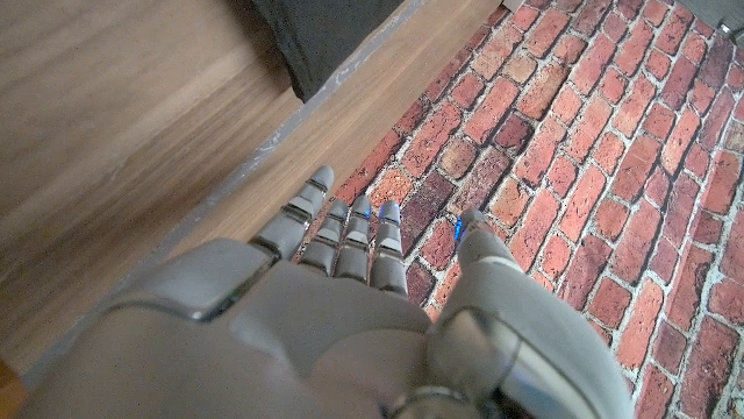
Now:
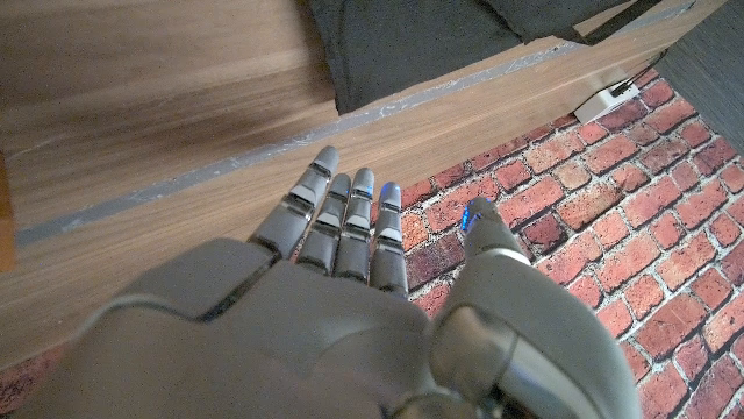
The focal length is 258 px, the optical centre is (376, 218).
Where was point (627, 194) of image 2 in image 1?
[572, 66]
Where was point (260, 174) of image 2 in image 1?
[241, 199]
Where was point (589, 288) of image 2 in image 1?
[565, 166]
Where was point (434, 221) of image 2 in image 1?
[413, 168]
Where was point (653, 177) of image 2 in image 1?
[589, 39]
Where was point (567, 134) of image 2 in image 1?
[504, 28]
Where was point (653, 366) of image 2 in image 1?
[631, 207]
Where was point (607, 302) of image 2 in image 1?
[582, 171]
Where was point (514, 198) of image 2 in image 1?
[476, 113]
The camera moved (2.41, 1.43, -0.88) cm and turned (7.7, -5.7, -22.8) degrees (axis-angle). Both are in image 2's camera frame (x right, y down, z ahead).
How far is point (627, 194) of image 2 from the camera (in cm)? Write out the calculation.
Match in image 1: (572, 66)
Lens distortion: small, but non-square pixels can throw off triangulation
Depth ≈ 61.5 cm
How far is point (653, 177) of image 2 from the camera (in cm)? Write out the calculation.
Match in image 1: (589, 39)
Lens distortion: small, but non-square pixels can throw off triangulation
Depth ≈ 64.2 cm
